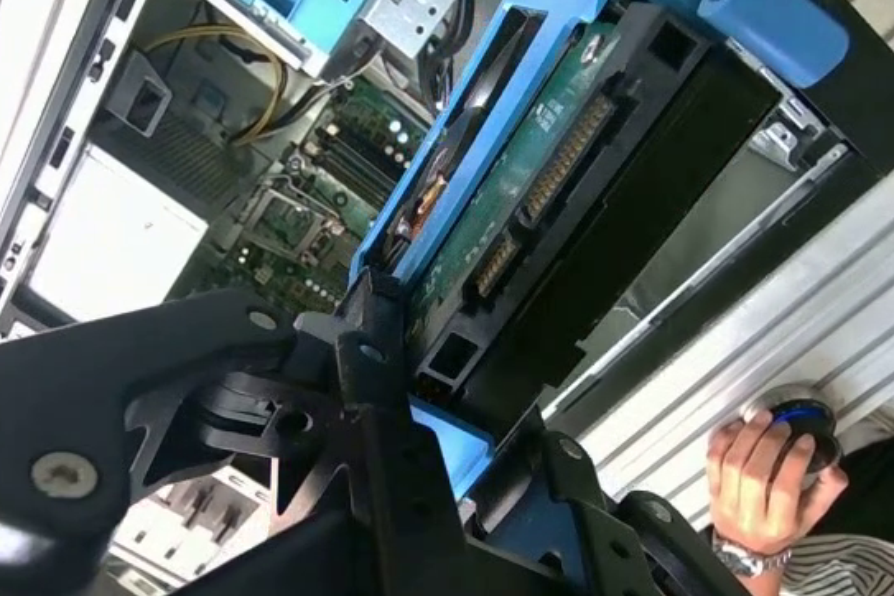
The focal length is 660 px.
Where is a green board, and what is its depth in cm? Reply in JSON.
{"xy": [563, 97], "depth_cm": 11.3}
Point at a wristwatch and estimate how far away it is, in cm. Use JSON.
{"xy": [753, 567], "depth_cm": 63.4}
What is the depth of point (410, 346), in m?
0.13
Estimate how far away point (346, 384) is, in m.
0.10
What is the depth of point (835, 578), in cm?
88.5
